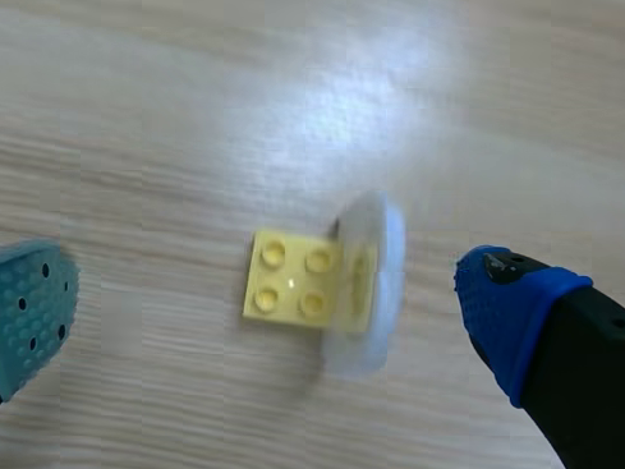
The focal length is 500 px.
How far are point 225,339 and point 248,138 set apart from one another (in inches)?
3.21

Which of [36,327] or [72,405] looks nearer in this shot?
[36,327]

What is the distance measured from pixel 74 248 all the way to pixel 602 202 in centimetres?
22.9

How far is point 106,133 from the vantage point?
19.8cm

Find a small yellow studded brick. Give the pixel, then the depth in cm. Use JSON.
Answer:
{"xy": [294, 277], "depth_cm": 18.7}

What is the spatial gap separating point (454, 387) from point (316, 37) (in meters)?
0.160

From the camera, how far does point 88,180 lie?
7.65 inches

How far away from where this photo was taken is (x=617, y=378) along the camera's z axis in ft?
0.233

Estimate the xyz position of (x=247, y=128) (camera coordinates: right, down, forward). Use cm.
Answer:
(-2.7, -4.3, 20.7)

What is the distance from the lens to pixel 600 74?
237 millimetres

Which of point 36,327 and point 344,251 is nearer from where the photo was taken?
point 36,327

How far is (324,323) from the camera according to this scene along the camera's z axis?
19.0 cm

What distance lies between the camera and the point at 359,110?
0.706ft

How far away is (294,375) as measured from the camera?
0.198 m

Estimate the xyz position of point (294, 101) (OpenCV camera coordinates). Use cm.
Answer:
(-0.8, -5.6, 21.1)

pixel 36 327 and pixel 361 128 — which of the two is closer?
pixel 36 327

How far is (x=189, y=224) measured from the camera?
0.199 meters

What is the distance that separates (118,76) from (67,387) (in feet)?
0.403
